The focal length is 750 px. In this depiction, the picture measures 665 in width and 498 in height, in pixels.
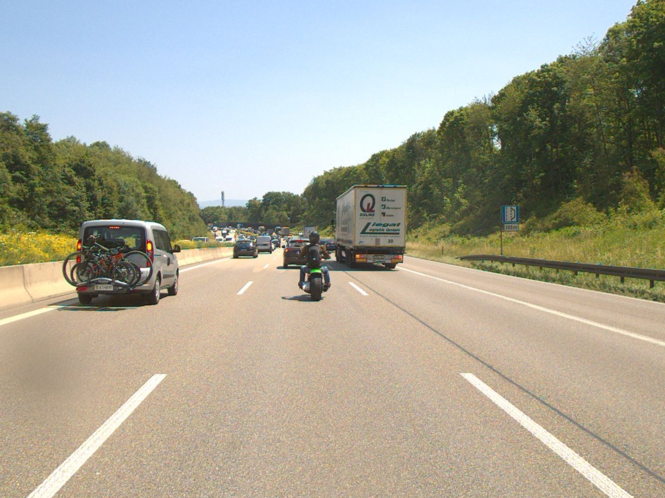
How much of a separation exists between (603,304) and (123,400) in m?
14.0

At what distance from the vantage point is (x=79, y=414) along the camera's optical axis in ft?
20.7

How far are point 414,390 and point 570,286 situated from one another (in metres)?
18.4

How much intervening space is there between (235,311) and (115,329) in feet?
11.8

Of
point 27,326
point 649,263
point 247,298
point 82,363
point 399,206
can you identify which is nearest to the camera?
point 82,363

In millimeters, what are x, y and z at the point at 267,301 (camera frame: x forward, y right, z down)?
(17703, -1527, 1179)

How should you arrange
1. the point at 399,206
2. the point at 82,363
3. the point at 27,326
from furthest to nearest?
the point at 399,206 > the point at 27,326 > the point at 82,363

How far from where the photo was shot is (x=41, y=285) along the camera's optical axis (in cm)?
1768

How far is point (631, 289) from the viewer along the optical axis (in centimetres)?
2231

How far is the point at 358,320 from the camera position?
13.9 meters

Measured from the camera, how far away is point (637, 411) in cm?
682

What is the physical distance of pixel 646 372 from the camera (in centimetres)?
873

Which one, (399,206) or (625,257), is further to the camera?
(399,206)

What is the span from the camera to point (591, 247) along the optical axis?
31.8 metres

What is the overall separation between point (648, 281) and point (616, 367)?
1523 cm

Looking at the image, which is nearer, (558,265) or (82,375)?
(82,375)

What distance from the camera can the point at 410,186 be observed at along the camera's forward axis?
36125mm

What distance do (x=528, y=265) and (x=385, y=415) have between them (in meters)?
27.8

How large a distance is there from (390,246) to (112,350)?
2678 centimetres

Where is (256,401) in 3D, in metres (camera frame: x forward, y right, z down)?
(6.96, -0.70, 1.34)

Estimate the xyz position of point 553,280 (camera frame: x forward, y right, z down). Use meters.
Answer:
(27.73, 8.09, 1.11)

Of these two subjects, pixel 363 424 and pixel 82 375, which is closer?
pixel 363 424

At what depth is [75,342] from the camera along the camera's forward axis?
1062 cm
